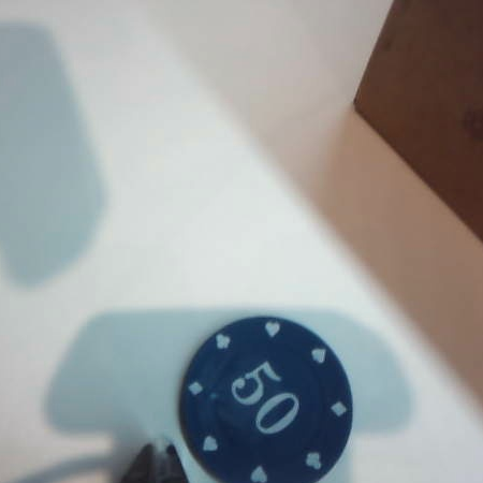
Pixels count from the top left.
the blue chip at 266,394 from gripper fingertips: 2.8 cm
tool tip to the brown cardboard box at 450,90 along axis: 4.8 cm
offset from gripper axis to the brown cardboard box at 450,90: Right 6.1 cm, up 5.7 cm
